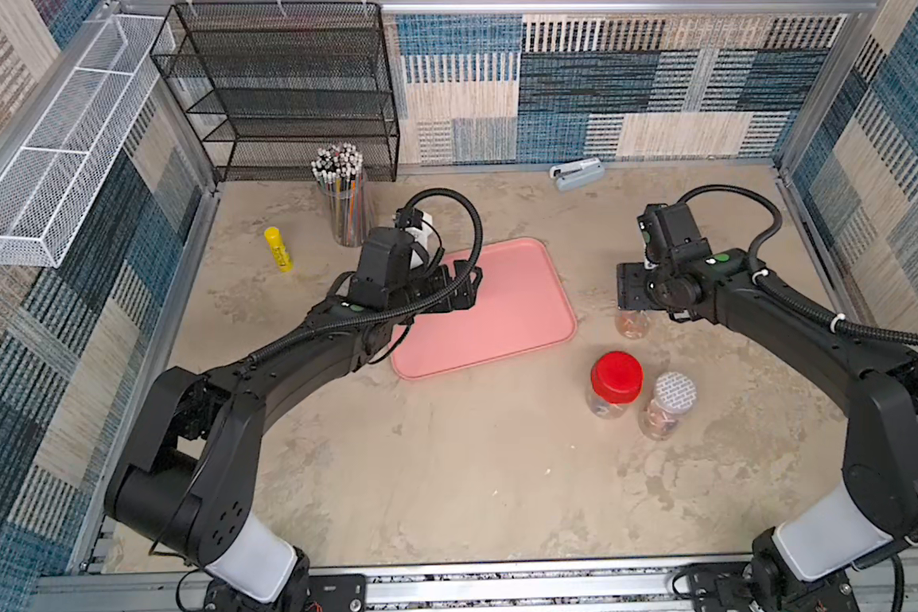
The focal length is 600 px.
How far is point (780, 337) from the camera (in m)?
0.57
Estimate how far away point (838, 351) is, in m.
0.51
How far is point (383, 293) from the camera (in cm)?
70.5
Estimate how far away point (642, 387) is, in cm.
86.0
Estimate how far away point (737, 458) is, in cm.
86.4
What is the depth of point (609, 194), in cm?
118.5
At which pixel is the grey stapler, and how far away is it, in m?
(578, 175), 1.189 m
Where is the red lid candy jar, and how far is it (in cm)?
(614, 387), 82.5 cm
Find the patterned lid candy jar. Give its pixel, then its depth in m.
(675, 393), 0.805 m
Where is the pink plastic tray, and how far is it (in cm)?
(523, 289), 104.2 cm
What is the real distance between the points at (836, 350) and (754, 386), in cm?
46.3
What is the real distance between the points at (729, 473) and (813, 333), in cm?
41.1
